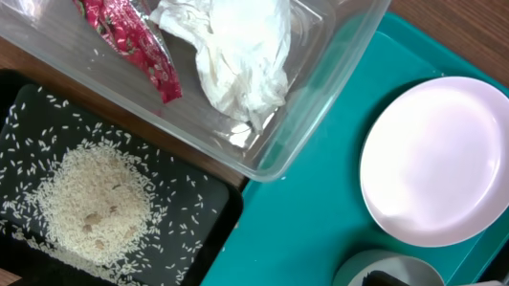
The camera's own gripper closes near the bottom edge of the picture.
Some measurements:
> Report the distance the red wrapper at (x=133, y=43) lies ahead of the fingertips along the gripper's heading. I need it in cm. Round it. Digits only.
24
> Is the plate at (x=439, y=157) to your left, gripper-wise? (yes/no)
No
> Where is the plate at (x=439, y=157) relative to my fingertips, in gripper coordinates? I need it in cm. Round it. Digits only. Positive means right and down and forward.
26, 7, 26
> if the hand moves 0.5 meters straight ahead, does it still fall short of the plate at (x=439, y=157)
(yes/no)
No
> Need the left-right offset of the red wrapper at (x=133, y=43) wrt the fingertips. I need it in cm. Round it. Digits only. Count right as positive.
-8
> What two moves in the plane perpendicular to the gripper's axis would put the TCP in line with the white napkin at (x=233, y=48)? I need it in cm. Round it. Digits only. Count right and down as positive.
2, -5
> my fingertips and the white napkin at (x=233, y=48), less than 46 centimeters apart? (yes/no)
Yes
